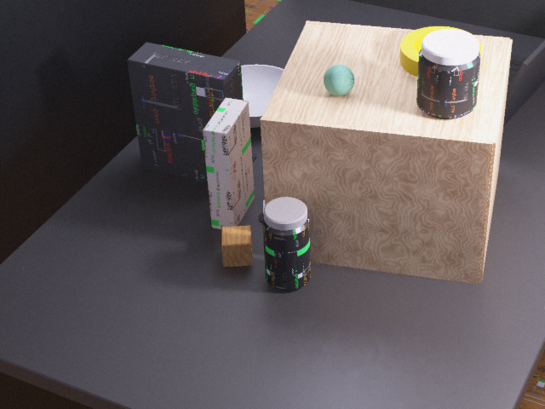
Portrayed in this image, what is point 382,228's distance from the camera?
153.4 centimetres

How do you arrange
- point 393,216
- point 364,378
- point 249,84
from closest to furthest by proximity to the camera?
point 364,378
point 393,216
point 249,84

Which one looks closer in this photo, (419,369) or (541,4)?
(419,369)

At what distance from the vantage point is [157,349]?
1.475 metres

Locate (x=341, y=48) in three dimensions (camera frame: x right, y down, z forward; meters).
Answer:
(0.103, -0.230, 1.616)

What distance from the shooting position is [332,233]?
5.127ft

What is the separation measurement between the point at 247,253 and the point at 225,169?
4.97 inches

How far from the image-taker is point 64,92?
6.199 feet

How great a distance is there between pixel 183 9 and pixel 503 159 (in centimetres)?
74.9

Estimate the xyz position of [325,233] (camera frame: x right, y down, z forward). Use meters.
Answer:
(0.076, 0.041, 1.565)

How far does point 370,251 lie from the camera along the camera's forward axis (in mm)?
1565

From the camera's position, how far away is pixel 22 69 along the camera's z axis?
1770 mm

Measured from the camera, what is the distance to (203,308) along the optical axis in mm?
1535

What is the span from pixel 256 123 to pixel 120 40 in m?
0.340

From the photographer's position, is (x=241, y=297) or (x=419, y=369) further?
(x=241, y=297)

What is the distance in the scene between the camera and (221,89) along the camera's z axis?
5.383 feet

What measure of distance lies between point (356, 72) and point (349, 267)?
28.1cm
